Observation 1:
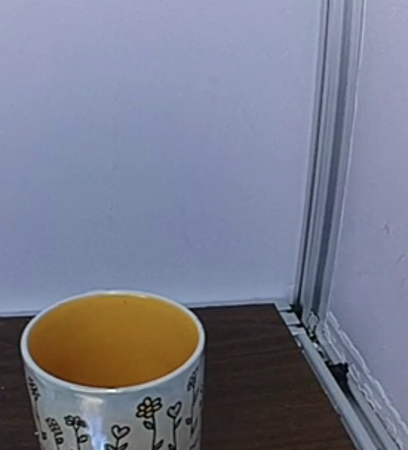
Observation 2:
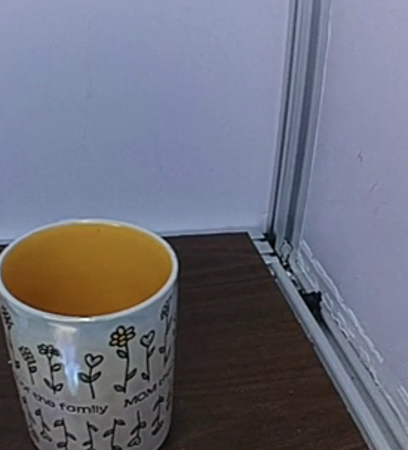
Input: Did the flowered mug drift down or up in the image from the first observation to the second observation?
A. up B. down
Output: A.
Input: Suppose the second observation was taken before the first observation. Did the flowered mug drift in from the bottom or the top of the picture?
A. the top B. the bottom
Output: A.
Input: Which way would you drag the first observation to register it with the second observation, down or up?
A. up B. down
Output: A.
